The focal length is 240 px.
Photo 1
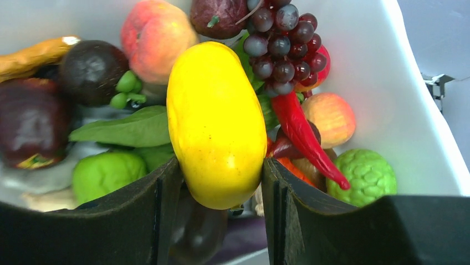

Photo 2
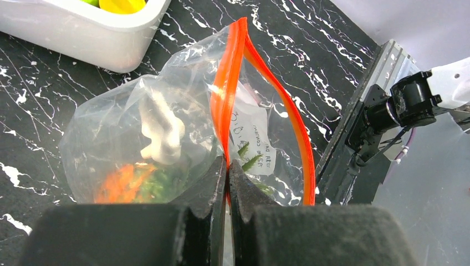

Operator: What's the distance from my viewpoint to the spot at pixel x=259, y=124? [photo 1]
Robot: 14.2 centimeters
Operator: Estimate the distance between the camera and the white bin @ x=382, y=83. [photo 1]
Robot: 26.0 centimeters
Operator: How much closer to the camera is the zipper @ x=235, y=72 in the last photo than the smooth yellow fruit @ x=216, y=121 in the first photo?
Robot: 2.7 centimeters
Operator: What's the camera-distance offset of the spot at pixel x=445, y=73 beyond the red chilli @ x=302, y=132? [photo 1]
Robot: 19.5 centimeters
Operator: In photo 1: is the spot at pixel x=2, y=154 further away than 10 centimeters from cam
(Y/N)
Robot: Y
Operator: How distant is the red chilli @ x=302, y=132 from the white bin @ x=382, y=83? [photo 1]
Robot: 11.0 centimeters
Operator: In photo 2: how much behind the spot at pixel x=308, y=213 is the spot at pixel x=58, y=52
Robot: 29.8 centimeters
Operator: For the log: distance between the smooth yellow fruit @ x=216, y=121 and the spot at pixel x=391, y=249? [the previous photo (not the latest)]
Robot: 10.1 centimeters
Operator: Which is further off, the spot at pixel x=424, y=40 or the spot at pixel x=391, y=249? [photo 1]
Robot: The spot at pixel x=424, y=40
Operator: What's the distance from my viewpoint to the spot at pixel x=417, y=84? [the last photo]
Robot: 40.1 centimeters
